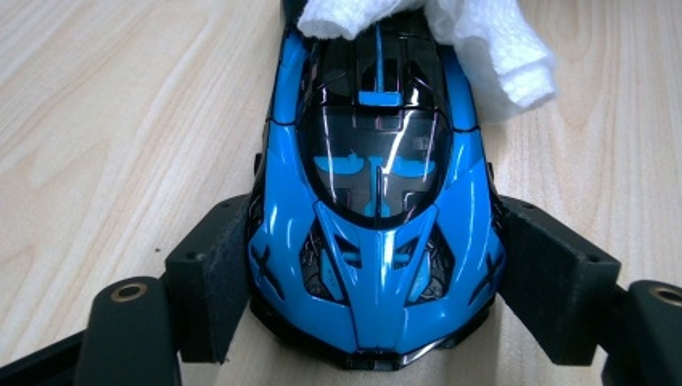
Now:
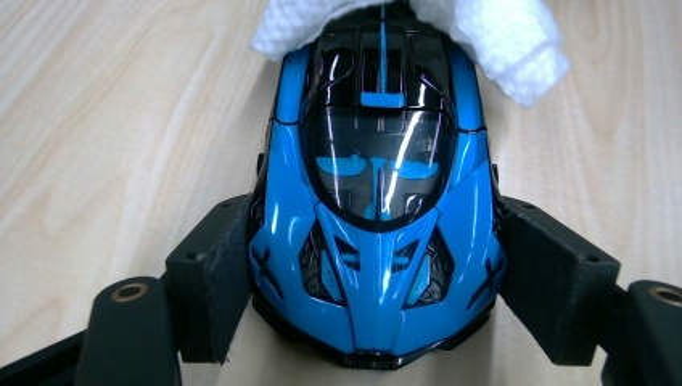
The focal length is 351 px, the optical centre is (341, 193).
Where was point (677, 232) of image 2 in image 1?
[641, 220]
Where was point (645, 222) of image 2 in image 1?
[610, 209]
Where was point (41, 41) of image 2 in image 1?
[48, 19]
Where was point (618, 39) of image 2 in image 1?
[597, 40]
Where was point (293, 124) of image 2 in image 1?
moved
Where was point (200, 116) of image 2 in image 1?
[186, 91]
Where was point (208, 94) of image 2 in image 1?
[196, 71]
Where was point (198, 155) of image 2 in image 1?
[180, 125]
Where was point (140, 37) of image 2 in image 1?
[140, 20]
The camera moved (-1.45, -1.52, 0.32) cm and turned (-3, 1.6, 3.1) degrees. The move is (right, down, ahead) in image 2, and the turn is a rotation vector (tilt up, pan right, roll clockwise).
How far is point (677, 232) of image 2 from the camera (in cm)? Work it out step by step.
Same point in image 1: (641, 220)
Lens distortion: small
Corrected for the turn = (641, 220) rotated by (3, -1.6, -3.1) degrees = (625, 186)
Disparity in x = 625 − 677 = -52 px
Pixels from centre = 625 − 341 = 284 px
Depth = (focal length × move right − pixels from centre × move ahead) / disparity = (351 × (-1.45) − 284 × 0.32) / (-52) = (-508.95 − 90.88) / (-52) = -599.83 / (-52) = 11.5 cm
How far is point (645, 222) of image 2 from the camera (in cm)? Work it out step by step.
Same point in image 1: (610, 209)
Lens distortion: small
Corrected for the turn = (610, 209) rotated by (3, -1.6, -3.1) degrees = (595, 176)
Disparity in x = 595 − 645 = -50 px
Pixels from centre = 595 − 341 = 254 px
Depth = (focal length × move right − pixels from centre × move ahead) / disparity = (351 × (-1.45) − 254 × 0.32) / (-50) = (-508.95 − 81.28) / (-50) = -590.23 / (-50) = 11.8 cm
